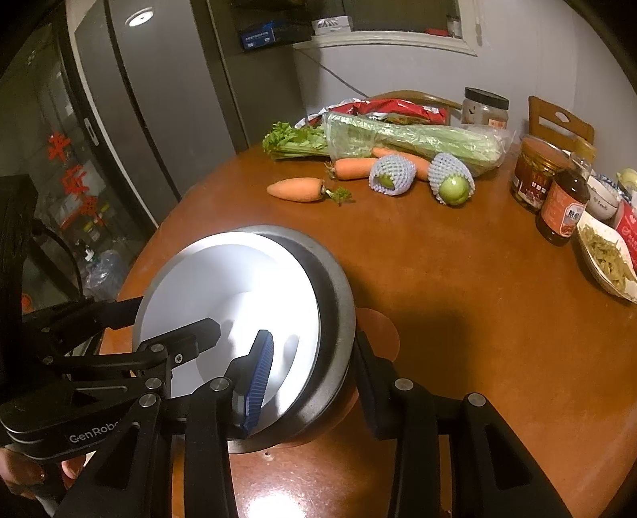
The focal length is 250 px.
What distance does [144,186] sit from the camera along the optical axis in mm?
1139

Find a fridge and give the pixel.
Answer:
(117, 99)

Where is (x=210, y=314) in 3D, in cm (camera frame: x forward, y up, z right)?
(15.6, -3.8, -7.4)

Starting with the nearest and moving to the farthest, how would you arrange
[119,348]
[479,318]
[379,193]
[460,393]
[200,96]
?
[460,393] < [479,318] < [119,348] < [379,193] < [200,96]

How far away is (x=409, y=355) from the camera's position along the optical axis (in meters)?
0.177

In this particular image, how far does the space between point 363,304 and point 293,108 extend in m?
1.229

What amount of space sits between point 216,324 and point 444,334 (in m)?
0.176

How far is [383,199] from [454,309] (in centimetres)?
17.4

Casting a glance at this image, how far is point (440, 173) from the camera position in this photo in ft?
0.874

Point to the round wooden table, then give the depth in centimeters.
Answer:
(457, 300), 20.2 centimeters

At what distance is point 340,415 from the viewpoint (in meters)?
0.124

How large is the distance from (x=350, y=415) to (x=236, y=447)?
94mm

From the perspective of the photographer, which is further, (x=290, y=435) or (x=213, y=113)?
(x=213, y=113)

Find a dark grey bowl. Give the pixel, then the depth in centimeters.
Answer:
(338, 303), 11.6 centimeters

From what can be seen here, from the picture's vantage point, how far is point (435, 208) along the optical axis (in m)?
0.292

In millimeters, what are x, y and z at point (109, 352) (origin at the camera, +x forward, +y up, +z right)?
(204, -109, -255)

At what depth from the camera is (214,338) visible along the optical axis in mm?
135

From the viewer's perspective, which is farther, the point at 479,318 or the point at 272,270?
the point at 479,318

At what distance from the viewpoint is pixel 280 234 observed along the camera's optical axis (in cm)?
15.1

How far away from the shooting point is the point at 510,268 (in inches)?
8.46
